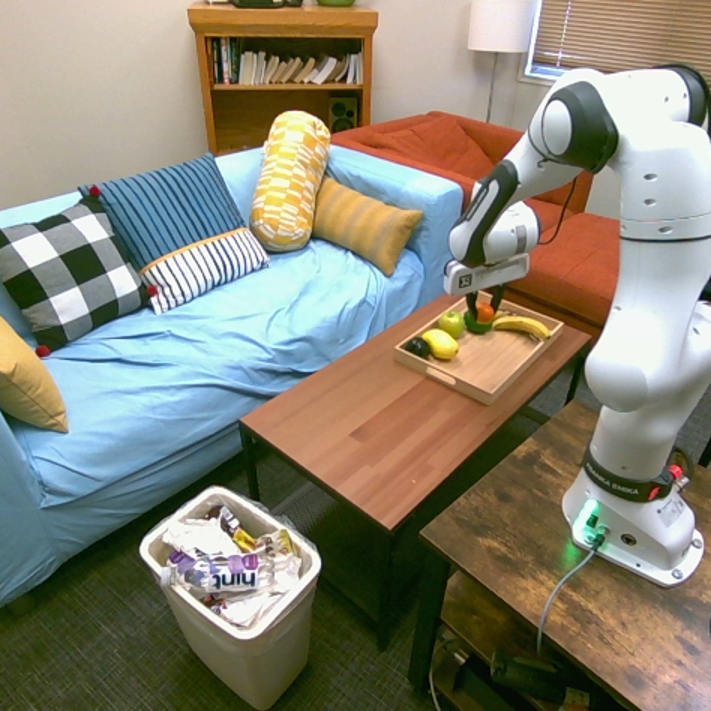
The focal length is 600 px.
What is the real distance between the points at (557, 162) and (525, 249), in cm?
25.2
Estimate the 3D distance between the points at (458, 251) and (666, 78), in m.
0.46
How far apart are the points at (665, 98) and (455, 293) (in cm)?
62.2
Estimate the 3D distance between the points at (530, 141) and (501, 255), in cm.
25.0
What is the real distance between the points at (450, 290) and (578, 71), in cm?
54.1
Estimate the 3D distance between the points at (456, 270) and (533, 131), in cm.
39.6
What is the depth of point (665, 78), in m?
0.75
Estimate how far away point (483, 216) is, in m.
1.05
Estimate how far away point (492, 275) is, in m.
1.32
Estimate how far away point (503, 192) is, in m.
0.99
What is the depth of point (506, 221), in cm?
112.8
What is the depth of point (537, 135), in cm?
91.5
